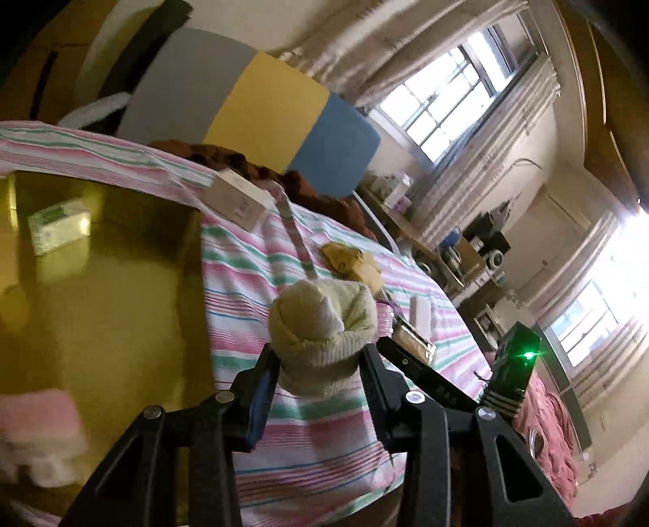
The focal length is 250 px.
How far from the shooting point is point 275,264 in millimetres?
351

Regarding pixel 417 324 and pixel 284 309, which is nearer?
pixel 284 309

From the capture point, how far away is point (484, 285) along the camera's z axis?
2.451 meters

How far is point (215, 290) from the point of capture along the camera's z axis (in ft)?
0.812

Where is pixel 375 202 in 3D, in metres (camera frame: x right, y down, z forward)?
(0.326, -0.457, 1.345)

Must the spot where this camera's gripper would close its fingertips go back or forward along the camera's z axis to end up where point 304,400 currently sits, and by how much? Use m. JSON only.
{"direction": "forward", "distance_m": 0.092}

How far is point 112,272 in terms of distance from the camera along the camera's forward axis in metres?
0.179

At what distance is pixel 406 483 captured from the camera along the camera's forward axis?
0.144ft

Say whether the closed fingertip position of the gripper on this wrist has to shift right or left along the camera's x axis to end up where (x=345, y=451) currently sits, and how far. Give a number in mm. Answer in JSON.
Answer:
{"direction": "right", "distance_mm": 27}

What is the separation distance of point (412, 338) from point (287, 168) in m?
0.868

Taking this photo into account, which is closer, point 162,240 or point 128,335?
point 128,335

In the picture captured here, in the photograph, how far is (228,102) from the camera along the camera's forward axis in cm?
71.2

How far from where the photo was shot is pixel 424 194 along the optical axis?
5.348 feet

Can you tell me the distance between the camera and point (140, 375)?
5.69 inches

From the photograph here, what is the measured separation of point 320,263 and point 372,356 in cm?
34.2

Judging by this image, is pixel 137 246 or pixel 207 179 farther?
pixel 207 179

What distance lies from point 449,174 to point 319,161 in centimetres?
102.8

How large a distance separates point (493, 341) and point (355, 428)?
9.108 feet

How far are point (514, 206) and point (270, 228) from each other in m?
3.151

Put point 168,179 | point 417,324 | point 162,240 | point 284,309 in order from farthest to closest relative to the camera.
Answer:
point 417,324 → point 168,179 → point 162,240 → point 284,309

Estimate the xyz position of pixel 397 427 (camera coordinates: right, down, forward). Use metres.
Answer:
(0.025, 0.046, 0.066)

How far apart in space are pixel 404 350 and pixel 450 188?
5.436ft

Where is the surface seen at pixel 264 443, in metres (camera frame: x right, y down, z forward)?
(-0.043, 0.128, 0.165)

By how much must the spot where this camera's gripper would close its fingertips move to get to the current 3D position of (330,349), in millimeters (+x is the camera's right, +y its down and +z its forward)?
(5, -8, -34)

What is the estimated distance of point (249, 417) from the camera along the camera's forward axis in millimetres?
67

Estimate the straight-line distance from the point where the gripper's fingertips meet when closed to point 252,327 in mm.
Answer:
132

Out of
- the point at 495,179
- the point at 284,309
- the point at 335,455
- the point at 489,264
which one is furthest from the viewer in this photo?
the point at 489,264
